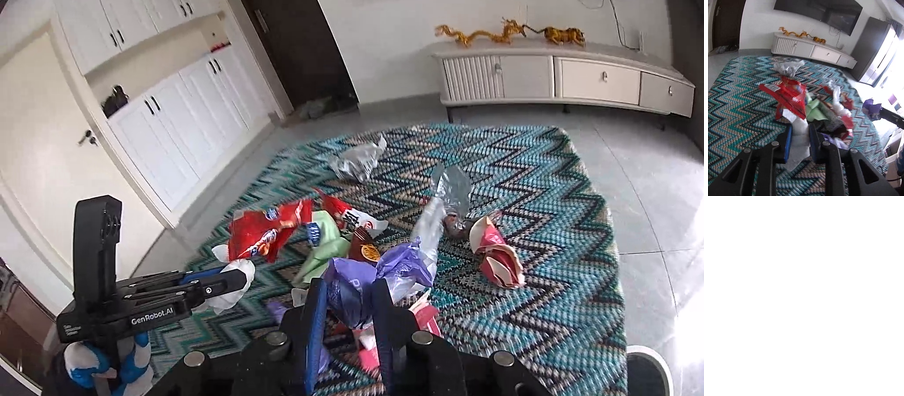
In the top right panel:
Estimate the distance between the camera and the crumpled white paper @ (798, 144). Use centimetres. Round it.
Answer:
About 11 cm
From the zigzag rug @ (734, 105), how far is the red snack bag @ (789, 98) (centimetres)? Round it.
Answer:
About 16 cm
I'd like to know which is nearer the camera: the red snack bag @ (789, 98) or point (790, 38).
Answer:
The red snack bag @ (789, 98)
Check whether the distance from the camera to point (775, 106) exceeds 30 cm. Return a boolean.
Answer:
False
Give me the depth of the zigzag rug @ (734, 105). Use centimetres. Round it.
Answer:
About 17 cm
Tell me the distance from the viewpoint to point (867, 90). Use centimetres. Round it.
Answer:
About 190 cm
